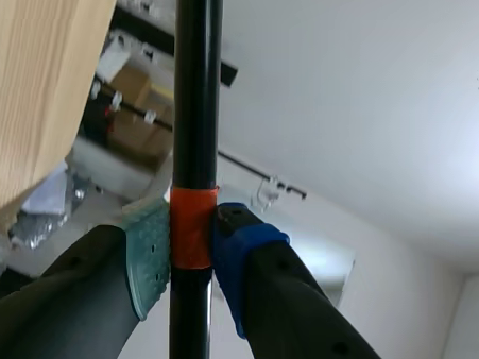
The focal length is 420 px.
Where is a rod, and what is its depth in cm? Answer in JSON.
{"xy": [199, 79], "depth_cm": 10.8}
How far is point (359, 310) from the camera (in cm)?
250.5
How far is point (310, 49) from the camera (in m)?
1.61
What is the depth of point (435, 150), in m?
1.80
